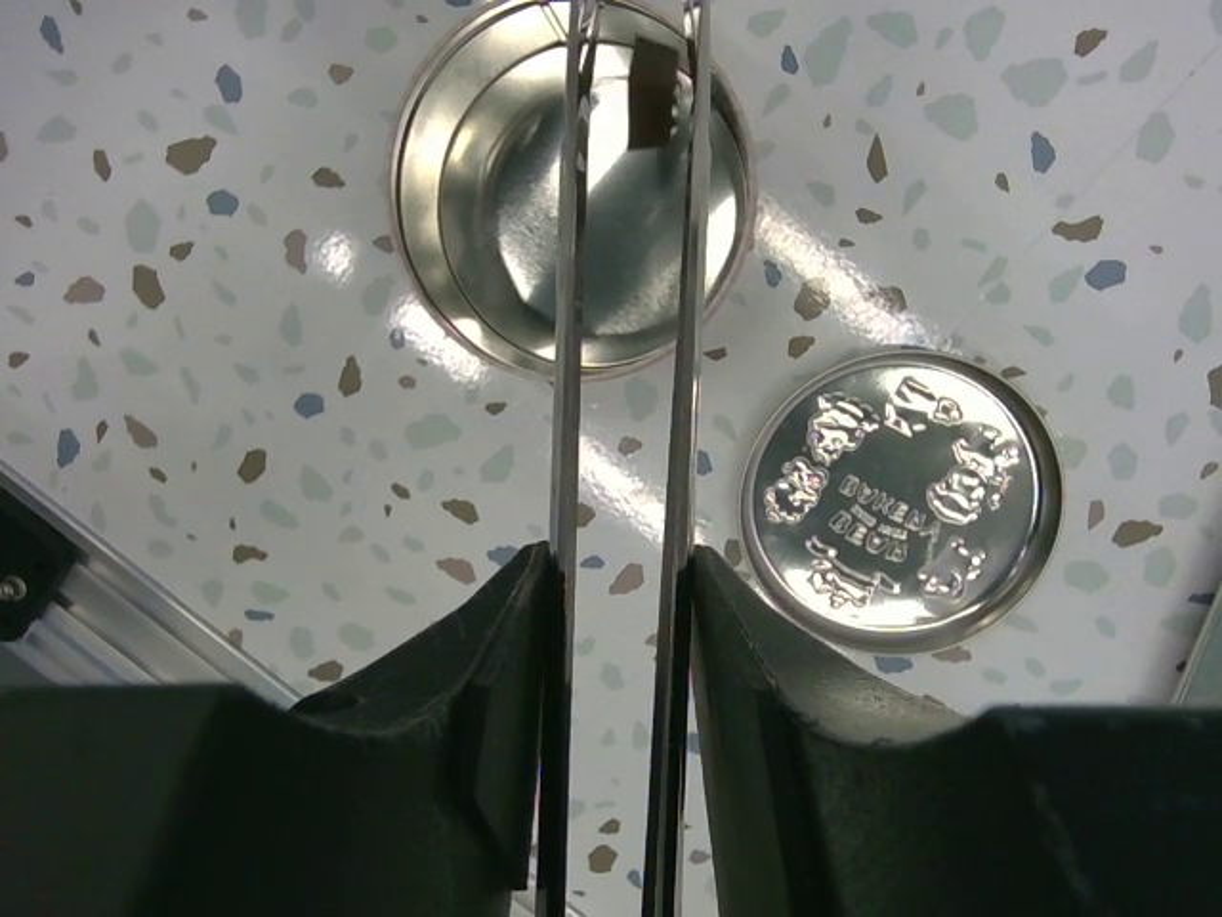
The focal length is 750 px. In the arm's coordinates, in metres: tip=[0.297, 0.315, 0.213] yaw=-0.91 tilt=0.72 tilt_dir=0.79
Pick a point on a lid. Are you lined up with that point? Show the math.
Lid: pixel (902, 488)
Where the gripper would land if lowered vertically: (673, 436)
Gap right in the image ≈ 0.102 m
Gap up in the image ≈ -0.021 m
Image right, in the arm's axes = (cos(yaw), sin(yaw)) = (cos(-0.91), sin(-0.91)) = (0.614, -0.790)
Image up, in the arm's axes = (-sin(yaw), cos(yaw)) = (0.790, 0.614)
Move = gap right * image right + gap up * image up = 0.102 * (0.614, -0.790) + (-0.021) * (0.790, 0.614) = (0.046, -0.093) m
New position = tip + move = (0.297, 0.315) + (0.046, -0.093) = (0.343, 0.222) m
Length of the move = sqrt(0.046^2 + (-0.093)^2) = 0.104 m
Lined up (within 0.02 m)? 0.104 >= 0.02, so no
